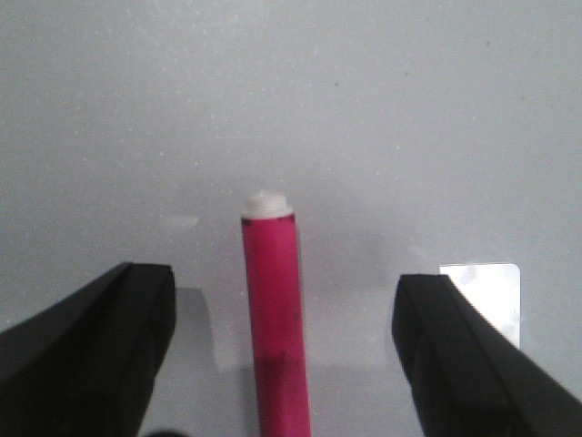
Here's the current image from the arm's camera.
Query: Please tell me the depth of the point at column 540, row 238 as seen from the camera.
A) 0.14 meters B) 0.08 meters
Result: A
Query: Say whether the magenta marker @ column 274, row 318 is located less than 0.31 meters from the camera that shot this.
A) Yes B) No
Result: A
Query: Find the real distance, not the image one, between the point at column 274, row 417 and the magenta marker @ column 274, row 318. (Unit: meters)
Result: 0.03 meters
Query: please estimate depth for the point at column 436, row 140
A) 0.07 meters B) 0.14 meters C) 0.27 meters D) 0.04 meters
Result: B
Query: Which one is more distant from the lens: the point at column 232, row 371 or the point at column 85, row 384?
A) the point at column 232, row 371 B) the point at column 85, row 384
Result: A
